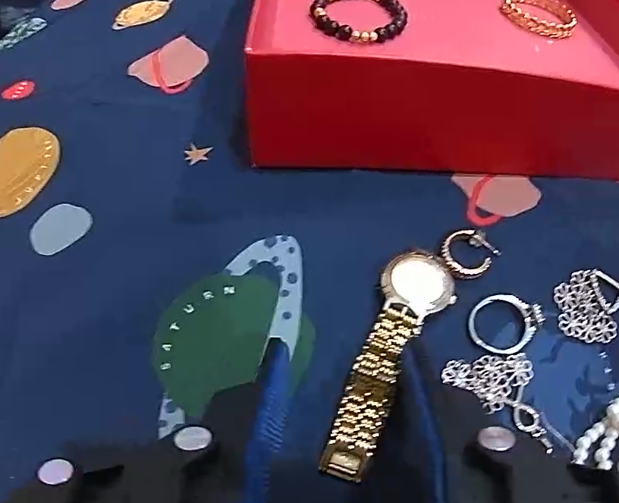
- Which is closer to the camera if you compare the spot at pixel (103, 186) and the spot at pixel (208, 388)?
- the spot at pixel (208, 388)
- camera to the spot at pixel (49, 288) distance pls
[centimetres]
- 13.7 cm
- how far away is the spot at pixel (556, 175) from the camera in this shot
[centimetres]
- 16.9 cm
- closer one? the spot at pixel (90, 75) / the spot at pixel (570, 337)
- the spot at pixel (570, 337)
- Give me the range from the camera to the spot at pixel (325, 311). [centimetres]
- 13.8 cm
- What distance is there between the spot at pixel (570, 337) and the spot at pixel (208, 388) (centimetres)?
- 11.3 cm
